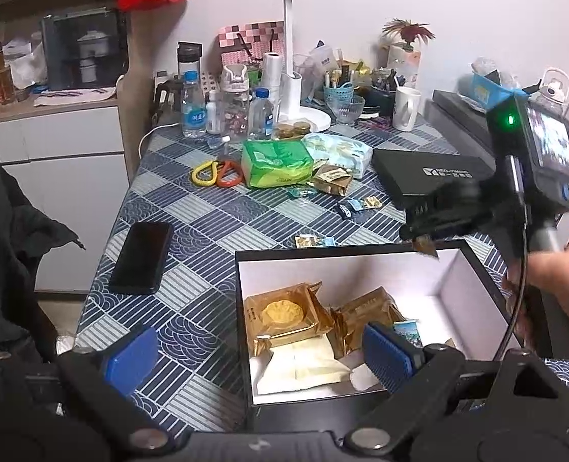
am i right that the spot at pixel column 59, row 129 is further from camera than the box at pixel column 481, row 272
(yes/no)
yes
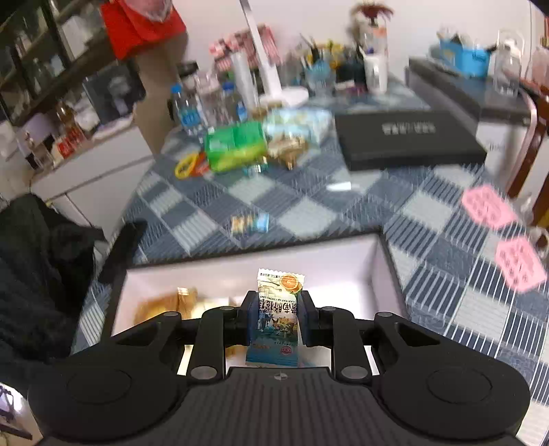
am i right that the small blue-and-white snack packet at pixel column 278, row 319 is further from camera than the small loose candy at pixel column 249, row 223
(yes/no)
no
